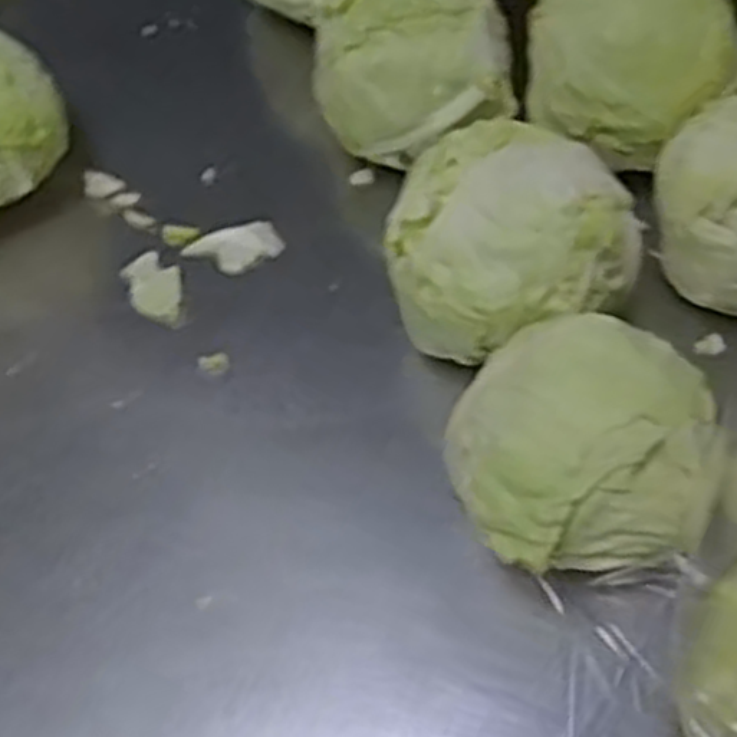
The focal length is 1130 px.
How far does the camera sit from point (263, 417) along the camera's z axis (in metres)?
0.65

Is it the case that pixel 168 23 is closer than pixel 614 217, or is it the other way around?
pixel 614 217

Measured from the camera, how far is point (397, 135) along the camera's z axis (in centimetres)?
68.1

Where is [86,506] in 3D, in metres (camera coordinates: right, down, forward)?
(-0.153, 0.075, 0.635)

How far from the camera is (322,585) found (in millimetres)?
592

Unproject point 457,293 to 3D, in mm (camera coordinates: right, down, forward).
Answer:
(46, -38, 577)

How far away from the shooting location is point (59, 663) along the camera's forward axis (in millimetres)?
589

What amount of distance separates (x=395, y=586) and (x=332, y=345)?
16.0 cm

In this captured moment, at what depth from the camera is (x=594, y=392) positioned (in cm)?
50.0

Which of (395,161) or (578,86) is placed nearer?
(578,86)

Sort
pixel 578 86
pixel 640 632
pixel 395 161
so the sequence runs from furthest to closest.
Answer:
pixel 395 161 > pixel 578 86 > pixel 640 632

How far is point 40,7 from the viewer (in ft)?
2.76

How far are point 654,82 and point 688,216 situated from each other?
0.305 ft

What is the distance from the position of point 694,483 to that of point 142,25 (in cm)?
54.1

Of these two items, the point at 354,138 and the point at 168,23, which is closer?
the point at 354,138

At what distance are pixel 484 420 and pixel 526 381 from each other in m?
0.03

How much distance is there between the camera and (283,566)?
23.61 inches

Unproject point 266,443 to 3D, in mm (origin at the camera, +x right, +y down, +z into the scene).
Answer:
(-56, 41, 638)

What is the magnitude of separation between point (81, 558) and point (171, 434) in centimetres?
8.2

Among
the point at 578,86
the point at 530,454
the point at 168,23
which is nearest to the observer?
the point at 530,454

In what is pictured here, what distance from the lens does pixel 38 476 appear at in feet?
2.13

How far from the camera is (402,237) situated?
59.8 centimetres

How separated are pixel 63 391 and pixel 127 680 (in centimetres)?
18.2
